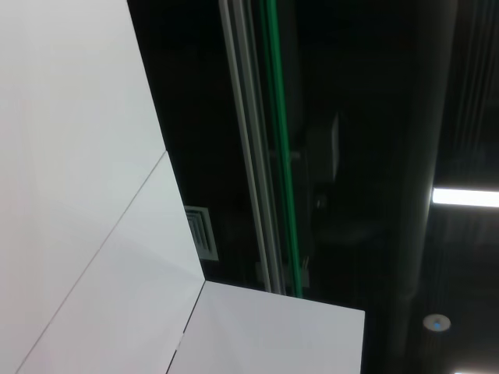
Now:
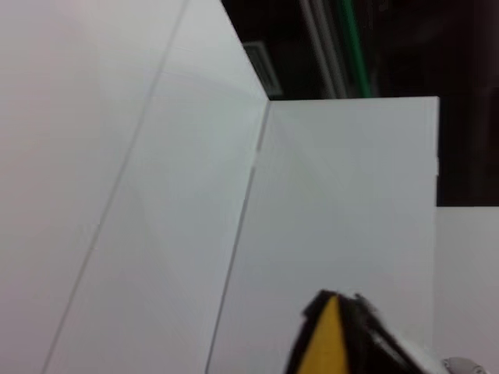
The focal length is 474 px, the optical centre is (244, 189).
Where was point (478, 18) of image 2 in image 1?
[402, 230]
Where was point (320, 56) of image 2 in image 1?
[259, 233]
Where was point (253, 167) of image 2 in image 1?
[176, 351]
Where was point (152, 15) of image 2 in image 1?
[111, 192]
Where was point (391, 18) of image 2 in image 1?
[327, 214]
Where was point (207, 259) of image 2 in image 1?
out of view
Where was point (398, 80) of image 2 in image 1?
[328, 270]
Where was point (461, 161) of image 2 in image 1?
[379, 361]
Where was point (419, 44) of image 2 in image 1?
[350, 241]
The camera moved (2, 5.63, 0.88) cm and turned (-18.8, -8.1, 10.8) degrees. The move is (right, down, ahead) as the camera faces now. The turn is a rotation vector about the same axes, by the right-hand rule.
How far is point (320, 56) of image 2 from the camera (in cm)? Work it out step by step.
Match in image 1: (259, 233)
Lens distortion: small
Without the rotation = (259, 233) rotated by (18.8, 8.1, -10.8) degrees = (321, 65)
Parallax in y = 65 − 56 = 9 px, too small to triangulate
Depth ≈ 304.2 cm
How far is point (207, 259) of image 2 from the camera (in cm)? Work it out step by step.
Match in image 1: out of view, so can't triangulate
Depth ≈ 90.3 cm
